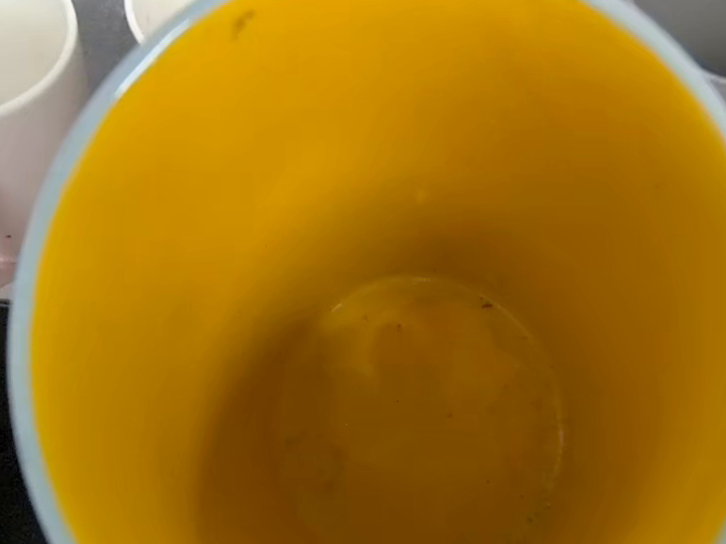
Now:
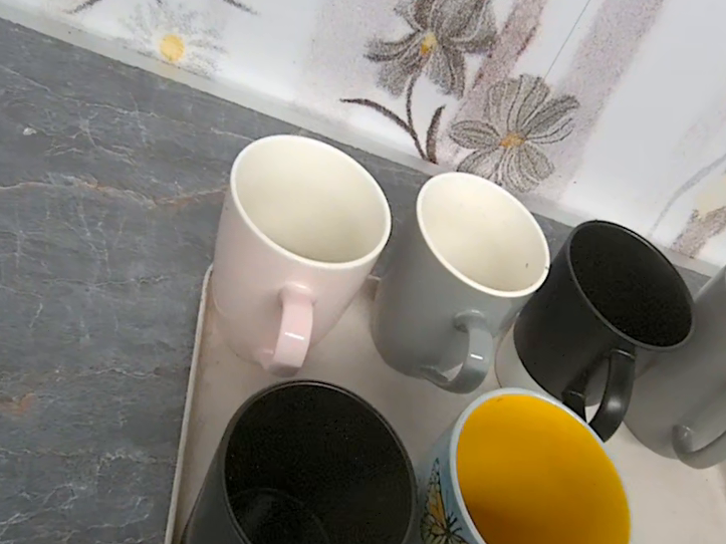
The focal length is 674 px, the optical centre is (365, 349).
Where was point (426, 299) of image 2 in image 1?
hidden
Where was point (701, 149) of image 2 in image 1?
out of view
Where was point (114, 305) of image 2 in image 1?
out of view
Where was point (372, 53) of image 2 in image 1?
out of view
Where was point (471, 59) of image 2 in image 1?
out of view
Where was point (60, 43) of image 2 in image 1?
out of view
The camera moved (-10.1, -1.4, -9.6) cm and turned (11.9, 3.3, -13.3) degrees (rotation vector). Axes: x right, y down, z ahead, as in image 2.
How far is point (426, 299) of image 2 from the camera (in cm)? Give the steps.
Same point in image 1: hidden, so can't triangulate
Estimated depth ~ 35.2 cm
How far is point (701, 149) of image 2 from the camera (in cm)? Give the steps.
Same point in image 1: out of view, so can't triangulate
Estimated depth ~ 57.3 cm
